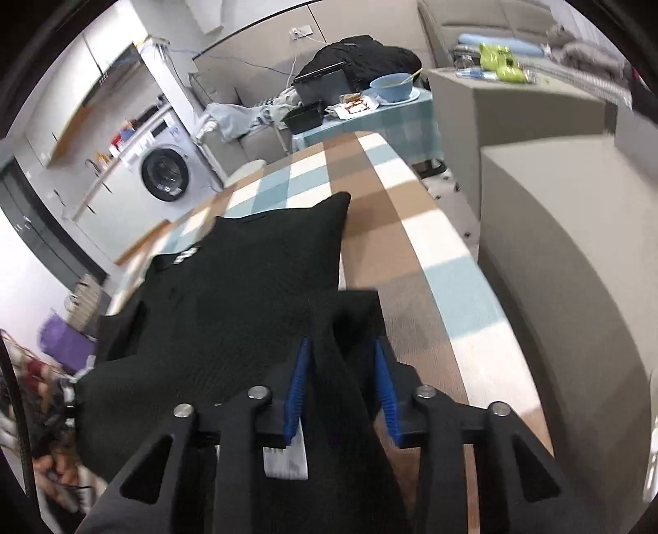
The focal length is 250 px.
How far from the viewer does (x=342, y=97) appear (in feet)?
2.577

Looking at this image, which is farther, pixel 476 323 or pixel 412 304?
pixel 412 304

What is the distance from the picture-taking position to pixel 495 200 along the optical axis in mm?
198

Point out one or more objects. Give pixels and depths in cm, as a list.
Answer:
- tablecloth [411, 230]: 23.1 cm
- blue bowl [391, 87]: 71.8 cm

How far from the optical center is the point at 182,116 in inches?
49.60

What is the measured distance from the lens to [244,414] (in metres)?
0.065

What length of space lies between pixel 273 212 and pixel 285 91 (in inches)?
54.39

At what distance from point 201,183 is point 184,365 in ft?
6.325

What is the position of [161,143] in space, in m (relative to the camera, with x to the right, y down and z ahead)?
(-1.326, -1.035, 1.314)

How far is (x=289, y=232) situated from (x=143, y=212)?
2.349 m

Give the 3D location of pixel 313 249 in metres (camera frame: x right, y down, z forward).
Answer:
(-0.023, -0.031, 0.239)

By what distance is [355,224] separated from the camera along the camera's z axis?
0.866ft

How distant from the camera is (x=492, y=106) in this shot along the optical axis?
1.183 feet

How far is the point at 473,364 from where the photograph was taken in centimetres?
14.2

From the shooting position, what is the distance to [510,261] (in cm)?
20.6

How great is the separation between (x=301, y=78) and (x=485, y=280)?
114.9 cm

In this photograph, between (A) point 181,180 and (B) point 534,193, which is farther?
(A) point 181,180

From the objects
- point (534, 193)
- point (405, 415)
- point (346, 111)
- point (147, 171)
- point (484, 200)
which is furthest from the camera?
point (147, 171)
